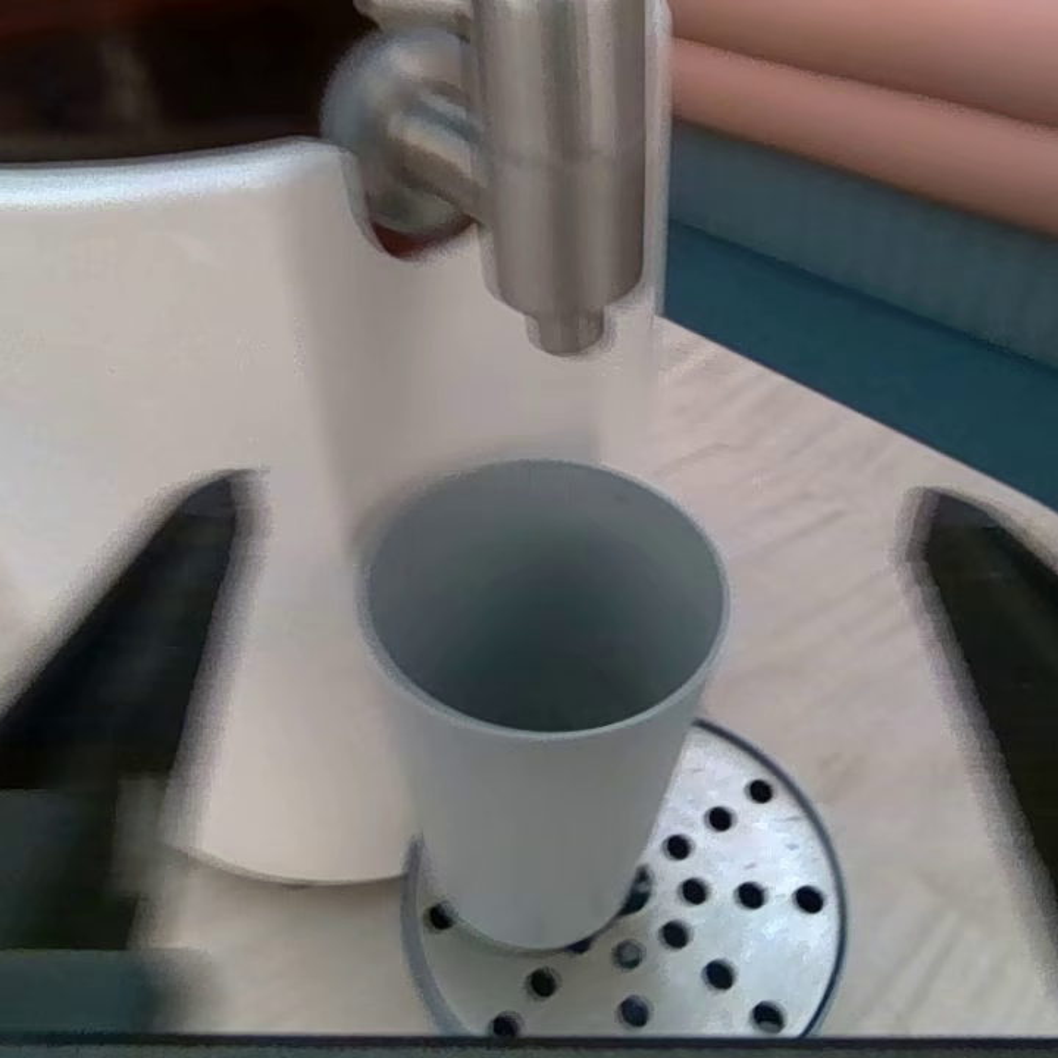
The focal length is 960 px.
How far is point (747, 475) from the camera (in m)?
0.489
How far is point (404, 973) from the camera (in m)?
0.304
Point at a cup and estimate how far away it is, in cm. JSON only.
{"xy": [542, 570], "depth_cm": 24.8}
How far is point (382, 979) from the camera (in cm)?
30.4
